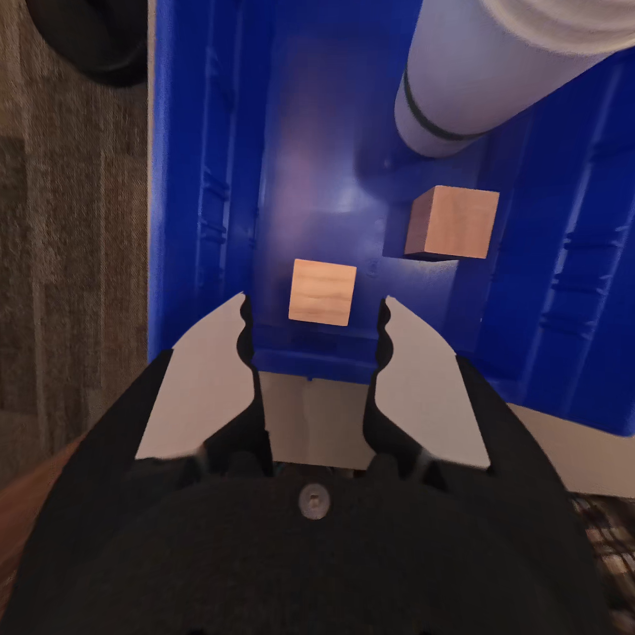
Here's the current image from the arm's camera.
1. Which one is more in the foreground, the surface at [27, 444] or the surface at [465, 69]? Answer in a sentence.
The surface at [465, 69] is in front.
2. the depth at the surface at [242, 119]? Answer in a sentence.
It's 5.9 inches away.
3. is the surface at [516, 412] closer than 4 inches to the camera
(Y/N)
N
